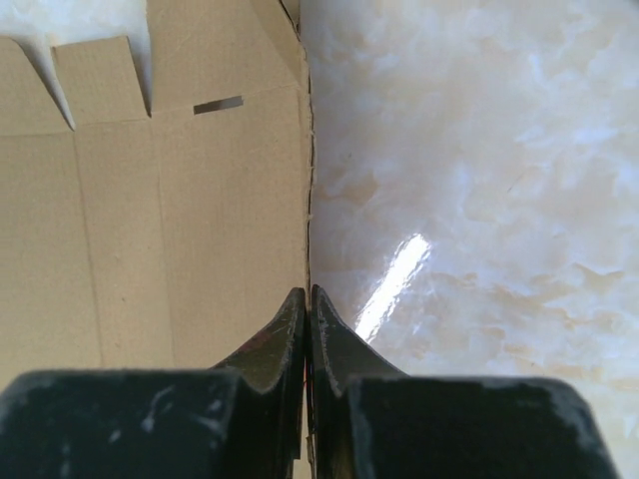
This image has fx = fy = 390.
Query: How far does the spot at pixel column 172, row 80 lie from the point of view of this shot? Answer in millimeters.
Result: I'd say 195 millimeters.
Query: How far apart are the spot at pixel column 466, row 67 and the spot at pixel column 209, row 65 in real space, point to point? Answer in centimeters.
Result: approx 12.9 centimeters
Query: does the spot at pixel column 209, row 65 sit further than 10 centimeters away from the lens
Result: yes
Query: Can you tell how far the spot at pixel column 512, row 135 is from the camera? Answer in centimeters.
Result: I'd estimate 20.3 centimeters.
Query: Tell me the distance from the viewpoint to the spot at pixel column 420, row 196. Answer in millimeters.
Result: The depth is 210 millimeters.
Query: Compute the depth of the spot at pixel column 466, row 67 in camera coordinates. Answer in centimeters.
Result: I'd say 19.9 centimeters.
